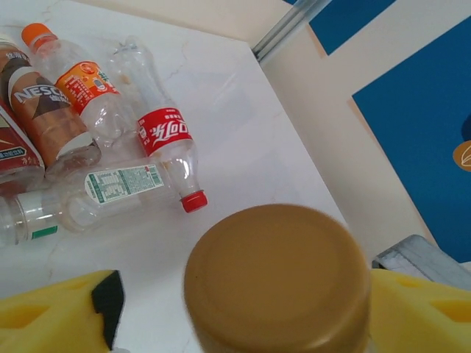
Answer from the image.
Prompt: If the true camera distance of the brown-capped bottle at pixel <279, 276> were mistakenly recorded as the distance of the red-labelled bottle at pixel <165, 135>, would the recorded value for the red-labelled bottle at pixel <165, 135> be too low or too high?
Response: too low

Prompt: Tapping the red-labelled bottle at pixel <165, 135> on its left side as the camera sees it: will that move the red-labelled bottle at pixel <165, 135> away from the brown-capped bottle at pixel <279, 276>?
Response: no

Prompt: If you listed the objects in the order a Hebrew reader scans a line, which comes last, the red-labelled bottle at pixel <165, 135> or the brown-capped bottle at pixel <279, 276>?
Response: the red-labelled bottle

Prompt: Relative to the brown-capped bottle at pixel <279, 276>, does the red-labelled bottle at pixel <165, 135> belong to the background or the foreground of the shot?
Response: the background

